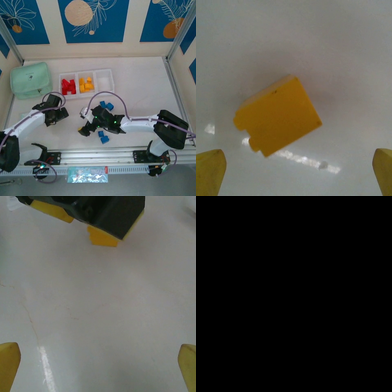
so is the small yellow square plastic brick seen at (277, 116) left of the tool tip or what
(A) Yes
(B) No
(A)
